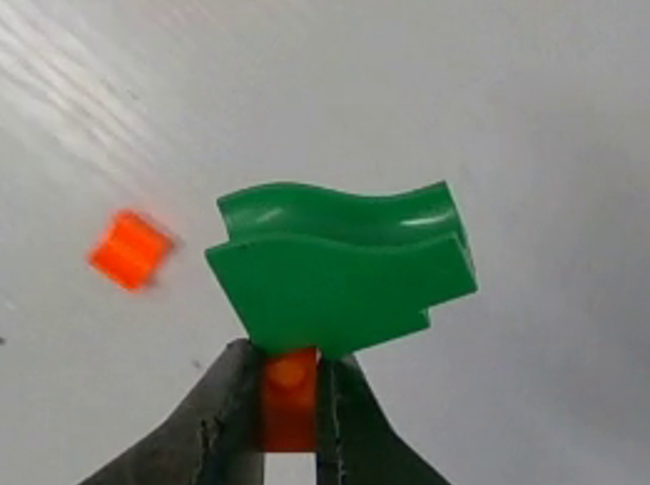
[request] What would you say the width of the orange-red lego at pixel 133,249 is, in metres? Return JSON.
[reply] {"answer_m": 0.016}
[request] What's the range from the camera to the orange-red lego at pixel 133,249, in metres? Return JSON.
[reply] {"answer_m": 0.262}
